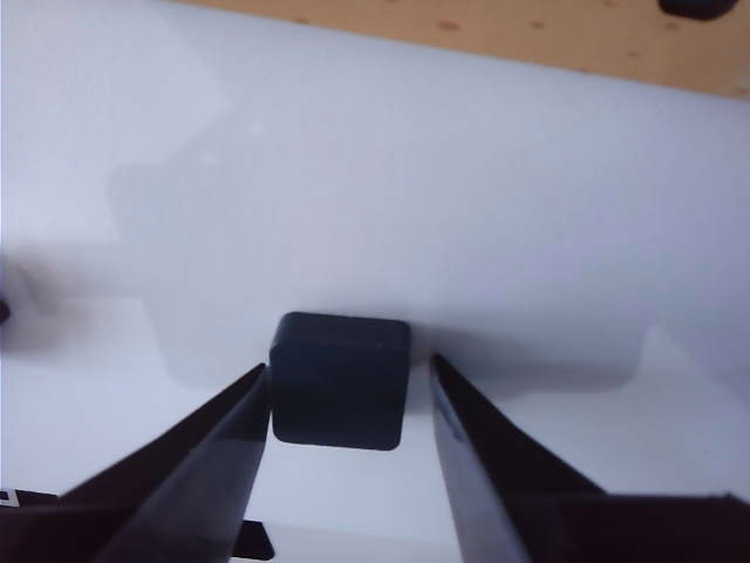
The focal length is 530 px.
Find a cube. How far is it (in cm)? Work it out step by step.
Pixel: (340, 378)
Endpoints: (270, 375), (407, 387)
Span in pixels = sqrt((407 - 270)^2 + (387 - 375)^2) = 138 px
Physical span ≈ 3.0 cm
Distance = focal length * physical span / span in pixels = 530 * 3.0 / 138 = 11.5 cm
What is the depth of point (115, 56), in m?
0.097
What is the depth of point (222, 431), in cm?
8.8
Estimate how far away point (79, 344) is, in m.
0.128
